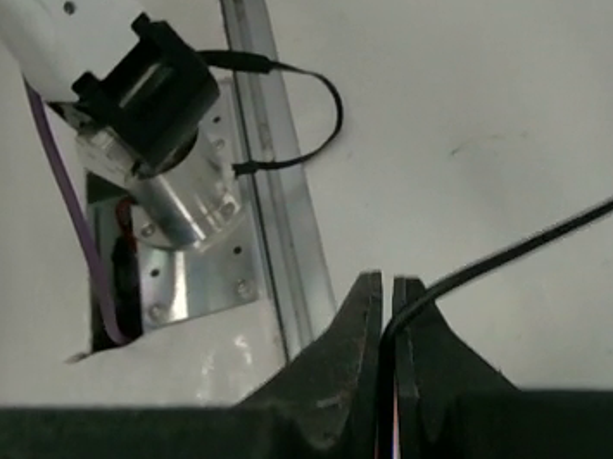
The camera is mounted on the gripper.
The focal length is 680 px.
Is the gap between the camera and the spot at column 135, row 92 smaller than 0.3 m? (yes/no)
No
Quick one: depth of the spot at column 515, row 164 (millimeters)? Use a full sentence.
The estimated depth of the spot at column 515, row 164 from the camera is 488 mm.
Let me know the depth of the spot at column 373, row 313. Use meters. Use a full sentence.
Relative to the camera, the spot at column 373, row 313 sits at a depth of 0.112 m.
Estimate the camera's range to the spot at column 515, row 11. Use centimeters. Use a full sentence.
The spot at column 515, row 11 appears at a camera distance of 55.1 cm.
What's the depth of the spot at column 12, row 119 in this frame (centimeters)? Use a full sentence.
In camera coordinates, the spot at column 12, row 119 has a depth of 59.8 cm.
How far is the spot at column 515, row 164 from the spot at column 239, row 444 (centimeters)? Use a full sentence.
The segment joining the spot at column 515, row 164 and the spot at column 239, row 444 has a length of 48.4 cm.
